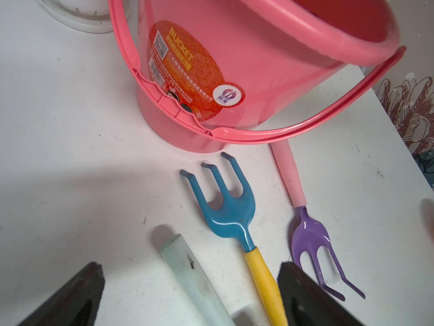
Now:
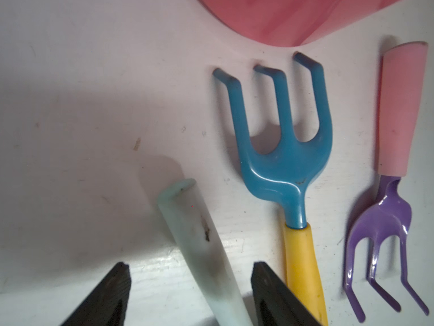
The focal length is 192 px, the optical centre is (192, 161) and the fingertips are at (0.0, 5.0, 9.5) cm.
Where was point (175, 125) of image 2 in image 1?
[164, 205]
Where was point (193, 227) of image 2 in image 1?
[182, 261]
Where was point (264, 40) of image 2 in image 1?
[202, 151]
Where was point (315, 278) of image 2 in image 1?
[271, 282]
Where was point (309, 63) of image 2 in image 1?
[227, 157]
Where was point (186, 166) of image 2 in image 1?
[175, 228]
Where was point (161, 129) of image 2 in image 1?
[156, 209]
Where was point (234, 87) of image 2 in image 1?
[191, 178]
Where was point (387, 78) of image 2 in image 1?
[275, 153]
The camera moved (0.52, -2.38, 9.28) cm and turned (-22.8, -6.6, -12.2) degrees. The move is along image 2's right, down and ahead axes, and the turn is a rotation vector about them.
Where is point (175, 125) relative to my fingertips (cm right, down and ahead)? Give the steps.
In image 1: (164, 205)
Lens distortion: small, but non-square pixels can throw off triangulation
Depth ≈ 12.1 cm
Right of the camera ≈ -1.0 cm
Down from the camera ≈ -2.1 cm
From the fingertips = (right, down, depth) - fingertips = (-1.0, -2.1, 12.1) - (0.0, 5.0, 9.5) = (-1.0, -7.1, 2.6) cm
Would the fingertips close on that exact spot? no
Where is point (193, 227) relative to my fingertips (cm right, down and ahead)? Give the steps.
In image 1: (182, 261)
Lens distortion: small, but non-square pixels can throw off triangulation
Depth ≈ 9.9 cm
Right of the camera ≈ 0.1 cm
Down from the camera ≈ 3.2 cm
From the fingertips = (right, down, depth) - fingertips = (0.1, 3.2, 9.9) - (0.0, 5.0, 9.5) = (0.1, -1.8, 0.4) cm
Would the fingertips close on that exact spot? maybe
